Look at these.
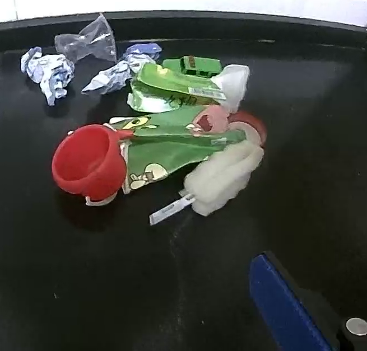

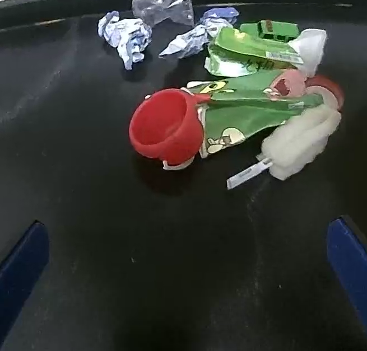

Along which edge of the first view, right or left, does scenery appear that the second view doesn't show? Right.
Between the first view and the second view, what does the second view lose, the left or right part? Right.
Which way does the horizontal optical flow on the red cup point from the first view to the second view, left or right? Right.
